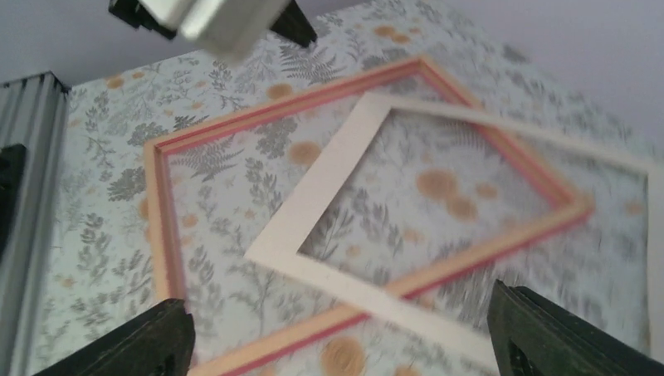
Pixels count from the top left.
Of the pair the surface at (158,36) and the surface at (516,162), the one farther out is the surface at (158,36).
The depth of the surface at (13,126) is 56.3 cm.
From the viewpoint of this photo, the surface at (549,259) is 34.4 cm away.
